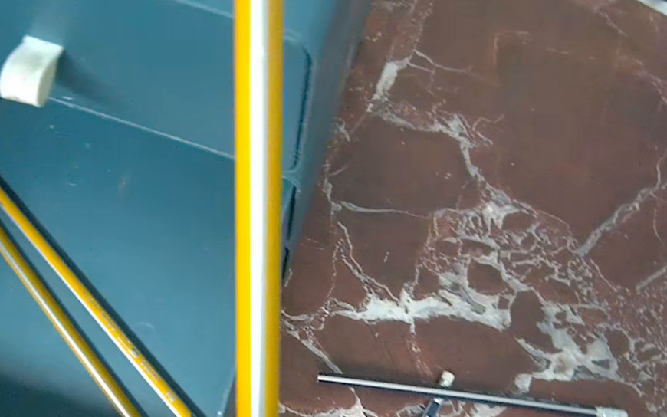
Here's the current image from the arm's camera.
**Question:** Estimate the distance that separates pixel (x=405, y=103) and pixel (x=631, y=254). [millimeters] Return JSON.
**Answer:** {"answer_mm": 179}

**Question:** Let me know whether pixel (x=486, y=217) is farther from the camera than 700 mm. Return JSON.
**Answer:** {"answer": false}

**Question:** Tell me how far into the scene pixel (x=631, y=254) sits, measured from the camera. [millimeters] Return JSON.
**Answer:** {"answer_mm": 381}

**Question:** Could you tell me how far apart pixel (x=419, y=50) and pixel (x=75, y=238) really are? [millimeters] Return JSON.
**Answer:** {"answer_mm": 286}

**Question:** Which has the larger distance to the camera, pixel (x=422, y=61) or pixel (x=30, y=232)? Return JSON.
**Answer:** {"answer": "pixel (x=422, y=61)"}

**Question:** Tell me which of pixel (x=419, y=50) and pixel (x=75, y=238) sits nearer to the lens. Return JSON.
**Answer:** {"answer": "pixel (x=75, y=238)"}

**Question:** What's the range from the camera to pixel (x=405, y=103)? [millimeters] Return JSON.
**Answer:** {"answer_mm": 404}

